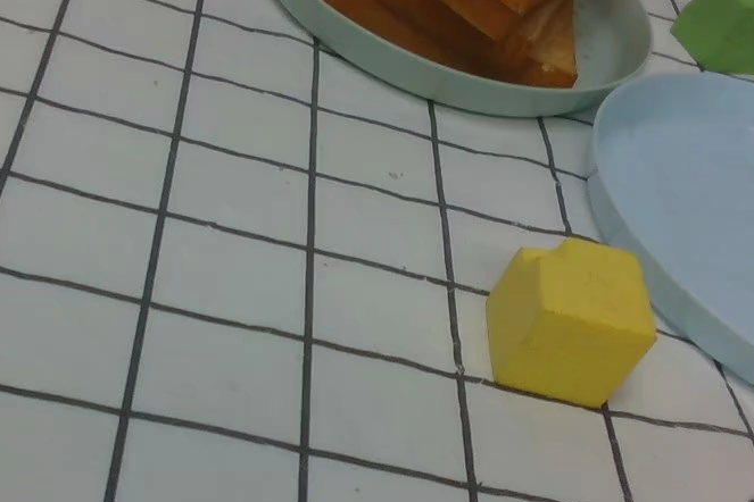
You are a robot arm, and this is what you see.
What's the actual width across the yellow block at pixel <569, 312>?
about 5 cm
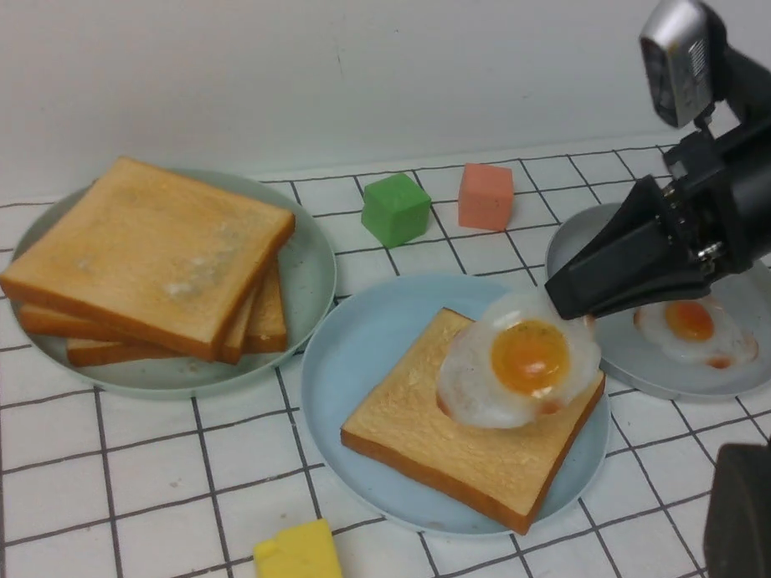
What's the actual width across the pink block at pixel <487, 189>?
about 4 cm
